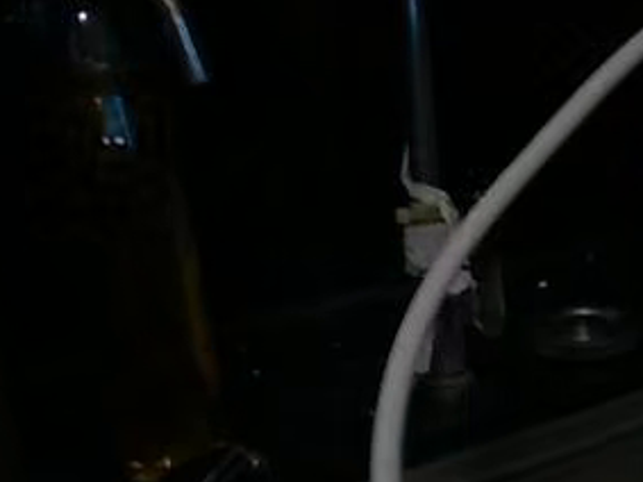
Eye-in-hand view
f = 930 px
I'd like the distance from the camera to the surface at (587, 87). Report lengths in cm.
39 centimeters or so.
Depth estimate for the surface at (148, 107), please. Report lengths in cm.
The depth is 42 centimeters.
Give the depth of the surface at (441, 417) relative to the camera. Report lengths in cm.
Its depth is about 49 centimeters.
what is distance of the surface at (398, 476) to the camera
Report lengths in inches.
I'd estimate 13 inches.
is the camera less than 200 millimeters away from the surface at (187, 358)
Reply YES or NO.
NO.
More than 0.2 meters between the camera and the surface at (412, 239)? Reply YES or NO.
YES.
